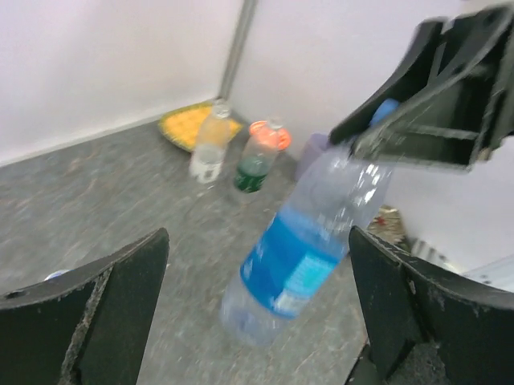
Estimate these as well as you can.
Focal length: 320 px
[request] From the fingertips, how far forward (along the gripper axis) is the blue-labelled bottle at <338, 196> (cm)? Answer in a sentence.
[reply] Moving straight along its axis, the tool tip reaches the level of the blue-labelled bottle at <338, 196> after 6.0 cm.
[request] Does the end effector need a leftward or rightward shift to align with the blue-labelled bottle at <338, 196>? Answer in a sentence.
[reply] The blue-labelled bottle at <338, 196> is positioned to the gripper's right.
